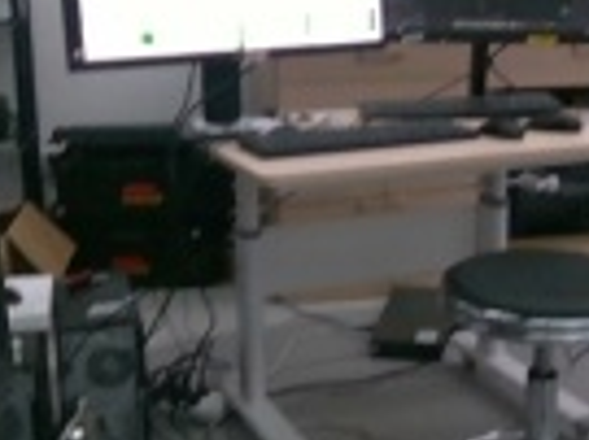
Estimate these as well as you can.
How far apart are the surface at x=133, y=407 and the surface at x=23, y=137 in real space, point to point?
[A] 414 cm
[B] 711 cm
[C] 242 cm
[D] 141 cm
[D]

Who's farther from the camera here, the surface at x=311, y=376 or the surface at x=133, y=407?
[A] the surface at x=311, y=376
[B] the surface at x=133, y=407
[A]

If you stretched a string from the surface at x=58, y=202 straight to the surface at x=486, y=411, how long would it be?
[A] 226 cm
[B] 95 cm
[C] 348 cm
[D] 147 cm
[D]

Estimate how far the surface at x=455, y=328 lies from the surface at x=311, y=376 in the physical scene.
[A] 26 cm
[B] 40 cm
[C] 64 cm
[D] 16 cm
[B]

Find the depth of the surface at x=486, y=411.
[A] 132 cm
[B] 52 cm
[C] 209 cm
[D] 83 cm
[C]

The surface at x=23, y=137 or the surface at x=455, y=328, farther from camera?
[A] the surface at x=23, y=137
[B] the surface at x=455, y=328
[A]

